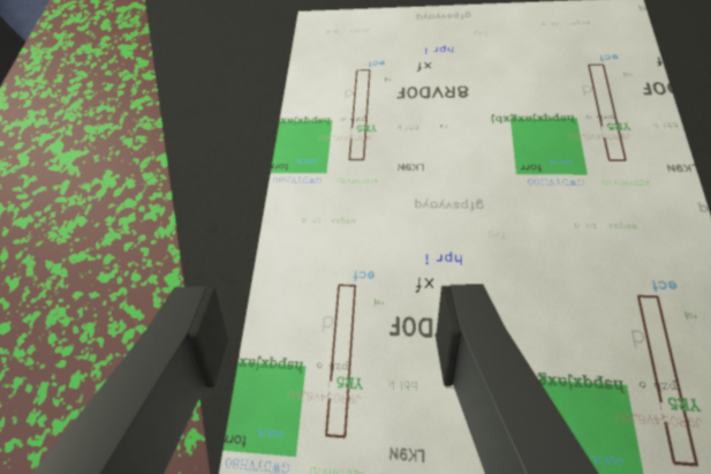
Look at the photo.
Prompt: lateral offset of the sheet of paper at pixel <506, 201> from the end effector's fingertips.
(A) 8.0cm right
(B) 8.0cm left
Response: (A) 8.0cm right

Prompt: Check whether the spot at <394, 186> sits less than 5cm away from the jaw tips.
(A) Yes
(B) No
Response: (B) No

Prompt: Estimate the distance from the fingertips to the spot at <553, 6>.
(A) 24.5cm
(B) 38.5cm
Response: (A) 24.5cm

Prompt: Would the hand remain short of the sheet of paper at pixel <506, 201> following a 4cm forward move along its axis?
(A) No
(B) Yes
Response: (B) Yes

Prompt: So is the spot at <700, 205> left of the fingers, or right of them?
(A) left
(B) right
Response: (B) right

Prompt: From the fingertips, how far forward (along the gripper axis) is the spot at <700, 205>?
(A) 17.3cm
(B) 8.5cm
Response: (B) 8.5cm

